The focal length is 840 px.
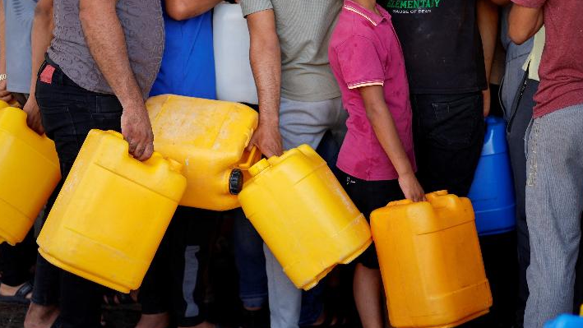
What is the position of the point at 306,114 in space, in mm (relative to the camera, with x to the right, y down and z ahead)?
(58, -194, 3314)

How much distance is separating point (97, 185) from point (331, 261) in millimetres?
839

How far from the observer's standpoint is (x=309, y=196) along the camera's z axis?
116 inches

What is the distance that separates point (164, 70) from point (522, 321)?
1.75 meters

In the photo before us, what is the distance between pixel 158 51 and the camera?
10.4 ft

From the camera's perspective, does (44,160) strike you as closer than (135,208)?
No

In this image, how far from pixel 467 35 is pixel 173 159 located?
1198 mm

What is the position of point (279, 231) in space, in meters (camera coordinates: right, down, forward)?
(-0.04, 0.24, 2.98)

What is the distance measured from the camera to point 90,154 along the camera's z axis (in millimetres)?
2854

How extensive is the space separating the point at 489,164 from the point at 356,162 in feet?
1.90

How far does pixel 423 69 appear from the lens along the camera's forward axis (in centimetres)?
321

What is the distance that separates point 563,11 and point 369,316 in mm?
1401

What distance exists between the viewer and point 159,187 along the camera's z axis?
2883mm

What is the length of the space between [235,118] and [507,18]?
1.16 metres

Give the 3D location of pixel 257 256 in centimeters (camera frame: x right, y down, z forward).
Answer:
(-15, 41, 381)

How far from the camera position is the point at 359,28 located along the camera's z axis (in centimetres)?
299

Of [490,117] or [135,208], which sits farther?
[490,117]

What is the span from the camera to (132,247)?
2898 mm

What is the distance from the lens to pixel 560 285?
116 inches

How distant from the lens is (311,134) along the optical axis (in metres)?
3.36
